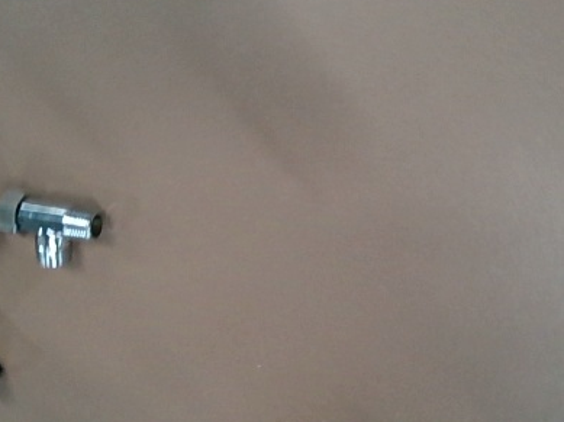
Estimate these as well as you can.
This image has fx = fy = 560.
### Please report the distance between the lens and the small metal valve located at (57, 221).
32.3 cm

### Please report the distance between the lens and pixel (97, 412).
37.2 cm

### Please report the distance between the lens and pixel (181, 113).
31.3 cm

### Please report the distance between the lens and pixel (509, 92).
27.6 cm

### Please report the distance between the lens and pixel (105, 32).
31.1 cm

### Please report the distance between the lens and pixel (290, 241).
31.6 cm

